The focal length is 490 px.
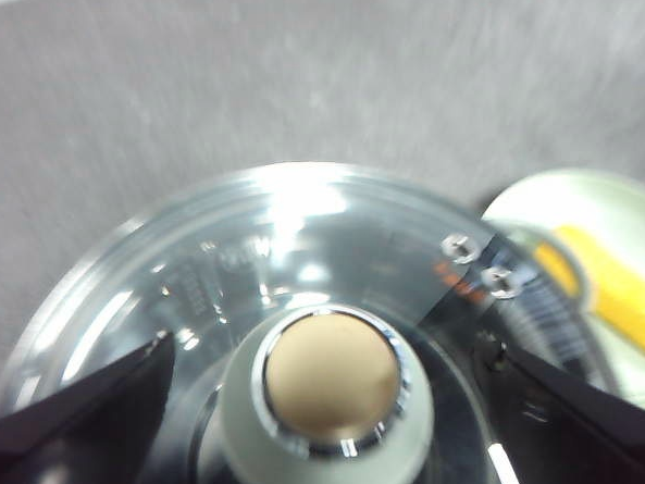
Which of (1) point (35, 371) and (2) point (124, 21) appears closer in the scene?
(1) point (35, 371)

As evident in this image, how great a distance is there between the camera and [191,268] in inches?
9.77

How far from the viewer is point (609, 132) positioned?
476mm

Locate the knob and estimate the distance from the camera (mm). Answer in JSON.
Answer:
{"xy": [332, 380], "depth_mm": 140}

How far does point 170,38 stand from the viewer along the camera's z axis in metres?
0.517

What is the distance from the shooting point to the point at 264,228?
0.260 meters

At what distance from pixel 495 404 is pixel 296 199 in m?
0.162

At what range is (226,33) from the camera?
0.527 meters

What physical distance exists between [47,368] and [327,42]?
0.434m

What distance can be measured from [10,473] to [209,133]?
0.405 m

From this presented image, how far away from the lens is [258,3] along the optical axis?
0.557m

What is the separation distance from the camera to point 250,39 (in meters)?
0.523

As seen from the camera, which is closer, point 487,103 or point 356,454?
point 356,454

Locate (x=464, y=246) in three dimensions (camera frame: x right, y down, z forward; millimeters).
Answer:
(70, 2, 241)

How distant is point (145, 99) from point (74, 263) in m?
0.179

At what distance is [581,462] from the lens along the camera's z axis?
0.088 meters

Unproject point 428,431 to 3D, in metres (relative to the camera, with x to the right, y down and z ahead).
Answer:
(0.034, 0.062, 0.160)
